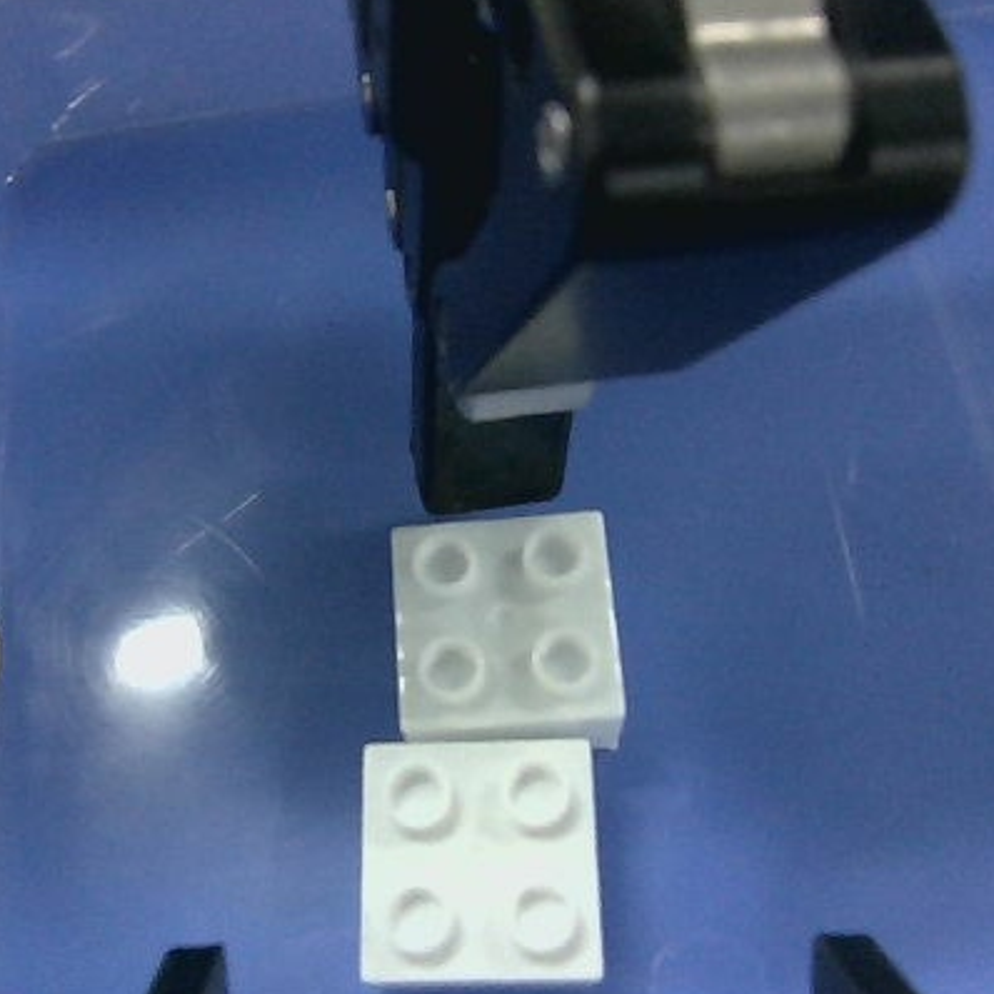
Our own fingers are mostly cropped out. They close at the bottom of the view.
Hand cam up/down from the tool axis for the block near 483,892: up
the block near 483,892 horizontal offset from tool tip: left by 5 mm
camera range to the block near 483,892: 154 mm
